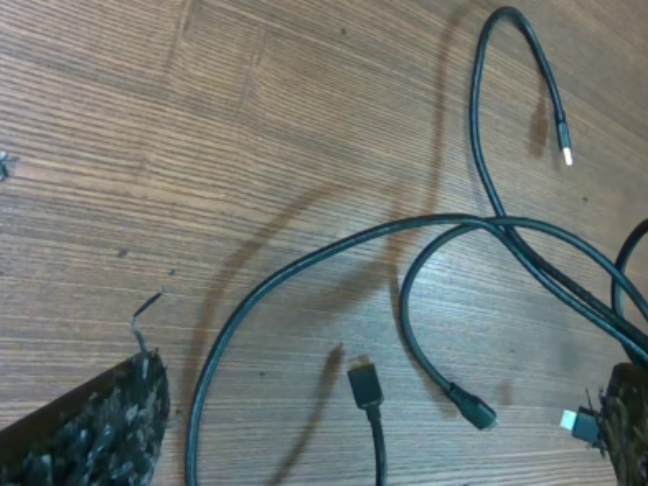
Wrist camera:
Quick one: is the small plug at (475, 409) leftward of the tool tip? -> No.
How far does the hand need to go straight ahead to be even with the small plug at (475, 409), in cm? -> Still 18.0cm.
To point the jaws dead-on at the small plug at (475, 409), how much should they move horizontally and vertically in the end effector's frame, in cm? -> The gripper should go 5.4cm to the right and 20.5cm down.
